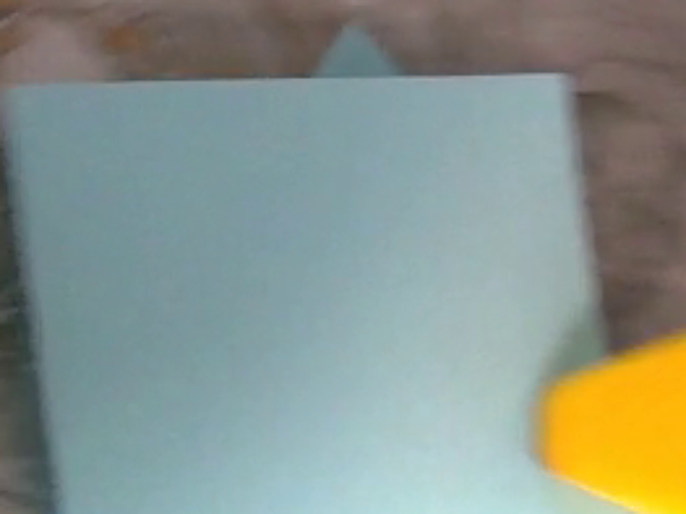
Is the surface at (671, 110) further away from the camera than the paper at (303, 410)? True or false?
True.
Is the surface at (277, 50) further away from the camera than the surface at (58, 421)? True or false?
True.
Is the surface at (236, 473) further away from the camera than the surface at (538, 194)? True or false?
False.
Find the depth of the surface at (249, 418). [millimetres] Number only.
145
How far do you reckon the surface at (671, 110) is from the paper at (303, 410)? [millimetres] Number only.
132
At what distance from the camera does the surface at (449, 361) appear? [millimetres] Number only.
162
